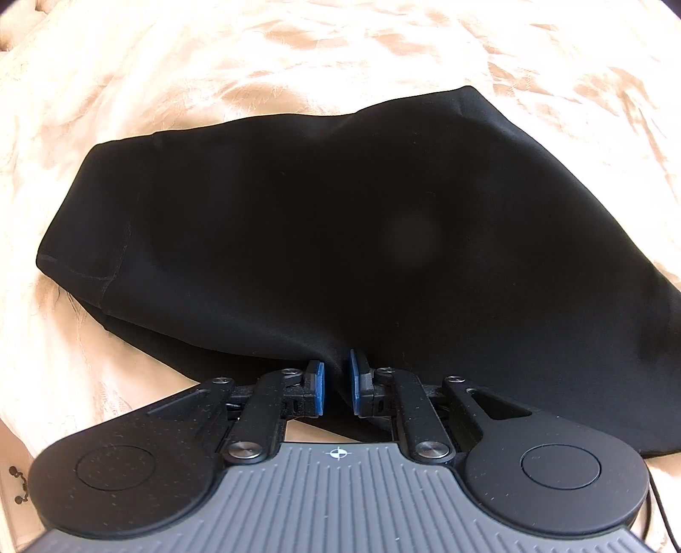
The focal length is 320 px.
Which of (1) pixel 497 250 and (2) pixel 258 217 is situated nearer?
(1) pixel 497 250

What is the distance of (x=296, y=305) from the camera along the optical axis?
14.7 centimetres

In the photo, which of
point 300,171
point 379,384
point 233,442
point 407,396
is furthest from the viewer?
point 300,171

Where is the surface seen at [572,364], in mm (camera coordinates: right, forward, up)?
(116, 119, -40)

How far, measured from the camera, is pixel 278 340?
138 mm

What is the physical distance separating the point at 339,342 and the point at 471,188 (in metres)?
0.09

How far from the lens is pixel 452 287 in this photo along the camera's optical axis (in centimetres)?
13.3

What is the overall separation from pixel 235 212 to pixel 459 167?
0.12 metres

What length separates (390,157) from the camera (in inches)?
5.38

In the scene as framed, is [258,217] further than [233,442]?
Yes

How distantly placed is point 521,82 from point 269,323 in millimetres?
260

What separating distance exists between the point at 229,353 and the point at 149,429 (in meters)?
0.08

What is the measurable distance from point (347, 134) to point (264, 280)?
0.274ft

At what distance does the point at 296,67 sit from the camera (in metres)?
0.20

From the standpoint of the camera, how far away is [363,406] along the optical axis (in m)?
0.10

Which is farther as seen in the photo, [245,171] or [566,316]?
[245,171]

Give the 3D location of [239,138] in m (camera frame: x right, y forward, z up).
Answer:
(-0.058, 0.165, 0.085)

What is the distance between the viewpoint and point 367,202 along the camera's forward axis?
0.14 metres

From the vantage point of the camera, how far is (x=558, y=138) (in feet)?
0.56

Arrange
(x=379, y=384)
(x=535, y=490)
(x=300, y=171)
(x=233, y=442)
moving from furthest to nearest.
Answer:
(x=300, y=171) → (x=379, y=384) → (x=233, y=442) → (x=535, y=490)

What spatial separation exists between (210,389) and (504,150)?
15.5cm

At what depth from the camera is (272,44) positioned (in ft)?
0.68

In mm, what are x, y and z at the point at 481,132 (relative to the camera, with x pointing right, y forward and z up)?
(67, 123, 71)
